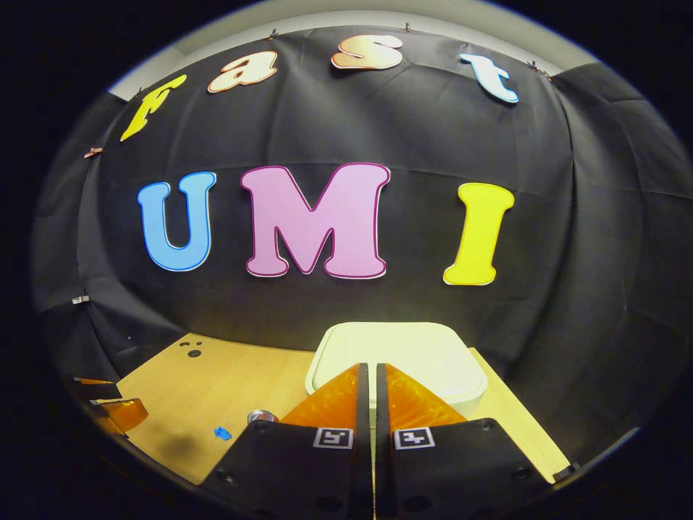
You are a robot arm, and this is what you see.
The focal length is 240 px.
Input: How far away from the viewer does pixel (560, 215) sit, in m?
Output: 0.459
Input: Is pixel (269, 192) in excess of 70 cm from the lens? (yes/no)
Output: No.
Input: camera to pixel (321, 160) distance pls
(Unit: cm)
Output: 48.5
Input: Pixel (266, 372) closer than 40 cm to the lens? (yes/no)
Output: No.
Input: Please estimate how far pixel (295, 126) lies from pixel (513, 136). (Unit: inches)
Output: 22.4
